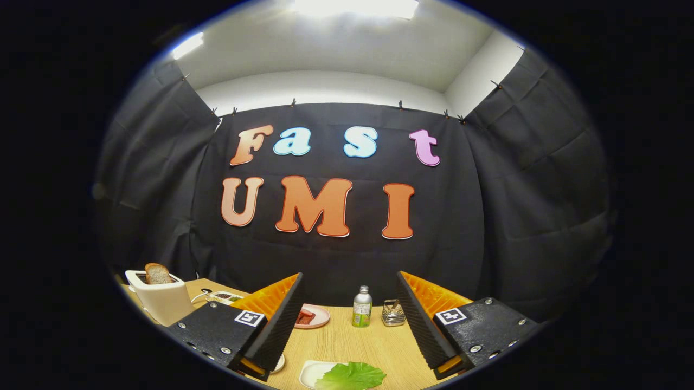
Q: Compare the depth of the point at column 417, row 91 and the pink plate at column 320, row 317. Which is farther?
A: the point at column 417, row 91
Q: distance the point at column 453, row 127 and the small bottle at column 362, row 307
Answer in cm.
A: 156.6 cm
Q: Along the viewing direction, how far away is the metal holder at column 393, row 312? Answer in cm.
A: 48.2 cm
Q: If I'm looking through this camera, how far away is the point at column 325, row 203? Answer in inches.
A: 35.3 in
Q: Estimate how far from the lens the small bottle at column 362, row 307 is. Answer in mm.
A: 479 mm
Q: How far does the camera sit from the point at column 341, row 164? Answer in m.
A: 0.995 m
